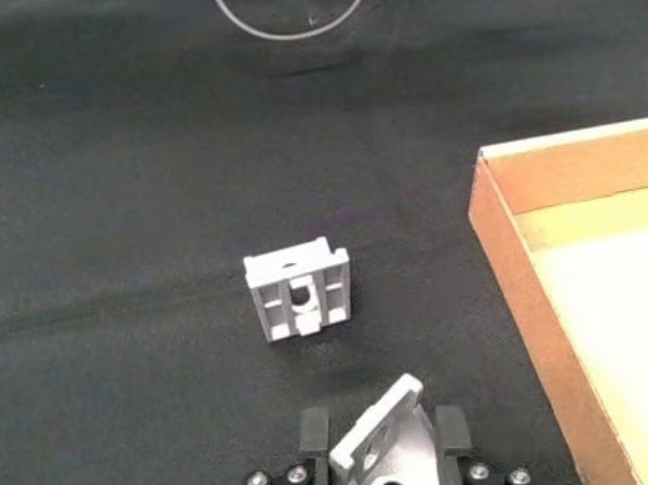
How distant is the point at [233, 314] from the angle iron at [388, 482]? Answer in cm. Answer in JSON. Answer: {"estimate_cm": 10.2}
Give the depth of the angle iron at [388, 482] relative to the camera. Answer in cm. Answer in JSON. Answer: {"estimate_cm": 15.6}
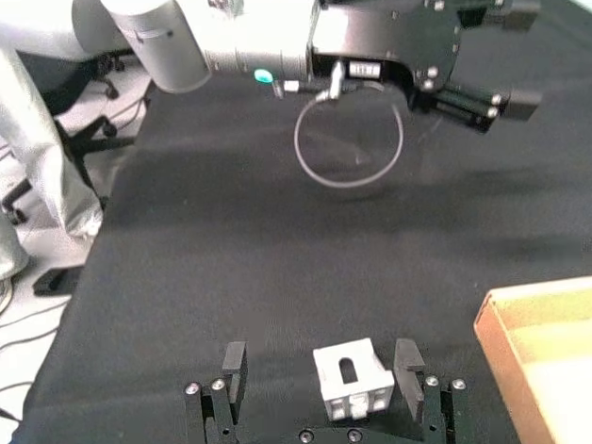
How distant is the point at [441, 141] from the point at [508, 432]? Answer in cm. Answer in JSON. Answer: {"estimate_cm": 24.6}
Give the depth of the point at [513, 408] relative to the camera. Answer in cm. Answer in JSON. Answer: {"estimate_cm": 19.0}
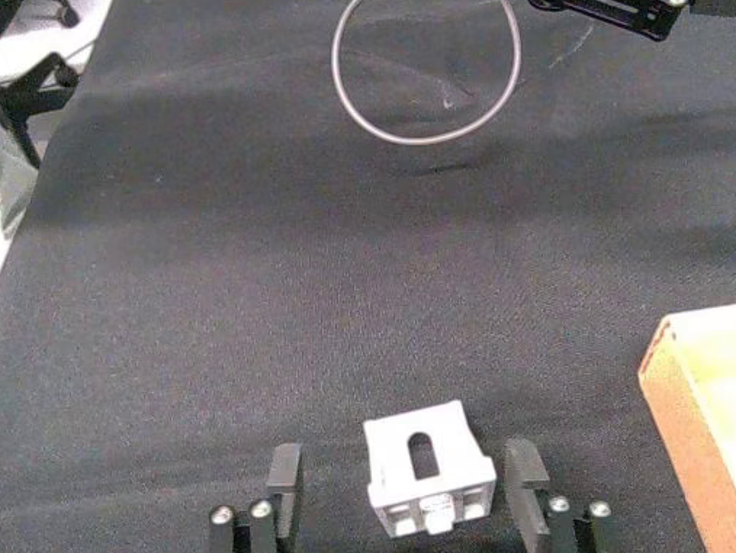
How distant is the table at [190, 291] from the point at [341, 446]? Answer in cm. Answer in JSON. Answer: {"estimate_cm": 10.4}
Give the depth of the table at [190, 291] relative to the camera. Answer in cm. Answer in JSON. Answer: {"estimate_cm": 26.1}
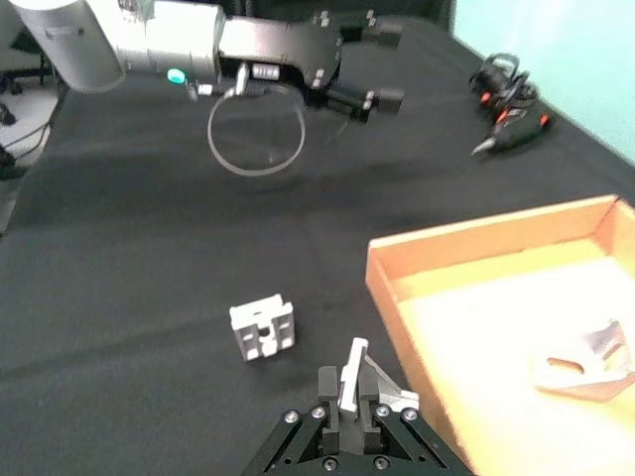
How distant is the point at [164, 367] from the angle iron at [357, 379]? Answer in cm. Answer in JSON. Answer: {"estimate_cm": 15.0}
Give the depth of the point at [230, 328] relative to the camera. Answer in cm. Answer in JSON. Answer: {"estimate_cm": 26.4}
